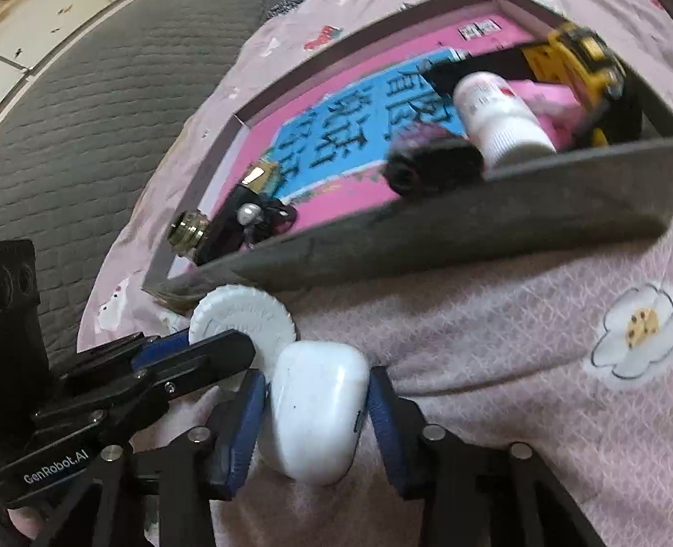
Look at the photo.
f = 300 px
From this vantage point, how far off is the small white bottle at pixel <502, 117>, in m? About 0.070 meters
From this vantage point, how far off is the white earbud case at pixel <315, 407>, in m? About 0.094 meters
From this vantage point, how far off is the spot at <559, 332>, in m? About 0.065 meters
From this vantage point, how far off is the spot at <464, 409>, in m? About 0.077 meters
